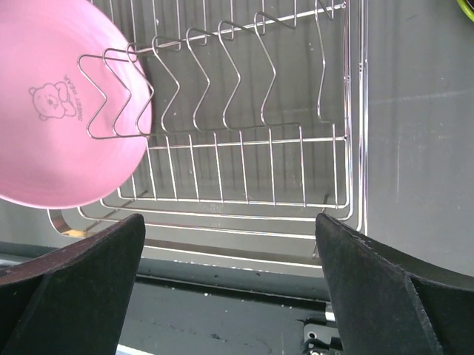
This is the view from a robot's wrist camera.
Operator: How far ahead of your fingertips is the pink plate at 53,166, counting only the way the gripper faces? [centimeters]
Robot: 9.9cm
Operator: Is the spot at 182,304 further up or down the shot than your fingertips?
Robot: down
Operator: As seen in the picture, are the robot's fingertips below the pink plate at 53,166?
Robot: yes
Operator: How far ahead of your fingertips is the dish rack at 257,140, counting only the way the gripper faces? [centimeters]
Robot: 15.4cm
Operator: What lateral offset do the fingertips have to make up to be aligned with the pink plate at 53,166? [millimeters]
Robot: 164mm left
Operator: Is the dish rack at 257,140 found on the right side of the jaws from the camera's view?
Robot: yes
